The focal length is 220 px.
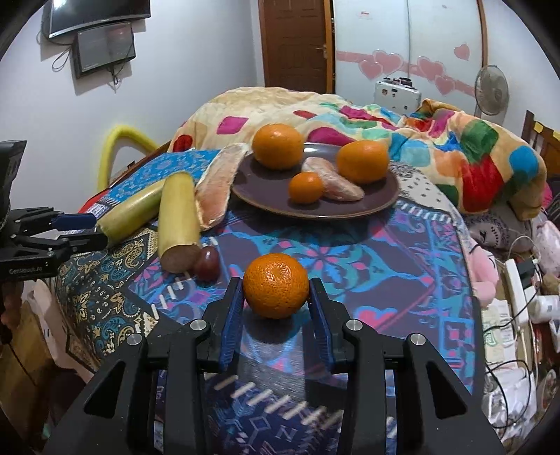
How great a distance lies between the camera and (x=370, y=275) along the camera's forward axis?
0.493 ft

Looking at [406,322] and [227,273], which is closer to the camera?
[406,322]

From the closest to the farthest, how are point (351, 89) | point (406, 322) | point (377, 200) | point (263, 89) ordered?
point (406, 322)
point (377, 200)
point (263, 89)
point (351, 89)

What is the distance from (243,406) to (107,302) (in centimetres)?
13.6

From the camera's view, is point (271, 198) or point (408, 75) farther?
point (408, 75)

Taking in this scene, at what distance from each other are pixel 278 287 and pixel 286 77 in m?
2.846

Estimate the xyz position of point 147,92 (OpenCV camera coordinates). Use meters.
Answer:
(-0.846, -0.934, 1.045)

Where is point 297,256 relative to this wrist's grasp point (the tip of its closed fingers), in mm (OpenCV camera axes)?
(18, -17, 39)

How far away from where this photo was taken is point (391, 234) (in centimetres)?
18.0

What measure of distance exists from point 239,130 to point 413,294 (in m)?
0.580

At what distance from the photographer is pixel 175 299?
0.140 meters

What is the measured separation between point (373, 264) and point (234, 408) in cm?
14.2

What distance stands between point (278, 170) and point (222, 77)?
2.118 metres

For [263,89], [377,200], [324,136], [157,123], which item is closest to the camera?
[377,200]

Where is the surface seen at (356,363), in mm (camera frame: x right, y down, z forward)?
(26, 42, 57)

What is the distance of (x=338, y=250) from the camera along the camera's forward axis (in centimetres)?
17.2

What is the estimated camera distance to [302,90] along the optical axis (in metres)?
2.230

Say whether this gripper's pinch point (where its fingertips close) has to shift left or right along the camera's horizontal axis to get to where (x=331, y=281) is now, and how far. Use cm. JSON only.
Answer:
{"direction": "right", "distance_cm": 4.1}

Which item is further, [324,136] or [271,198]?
[324,136]

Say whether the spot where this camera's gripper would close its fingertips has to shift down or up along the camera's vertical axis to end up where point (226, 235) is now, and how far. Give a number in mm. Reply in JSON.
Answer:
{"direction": "up", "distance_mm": 34}

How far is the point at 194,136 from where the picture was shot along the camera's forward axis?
0.665 m

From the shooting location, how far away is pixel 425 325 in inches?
4.39

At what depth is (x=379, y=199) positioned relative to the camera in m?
0.198

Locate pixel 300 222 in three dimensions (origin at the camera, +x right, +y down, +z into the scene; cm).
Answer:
(2.4, -0.9, 19.7)

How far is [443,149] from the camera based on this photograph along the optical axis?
0.439 metres

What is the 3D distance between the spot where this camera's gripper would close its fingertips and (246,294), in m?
0.024

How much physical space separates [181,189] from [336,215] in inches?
5.57
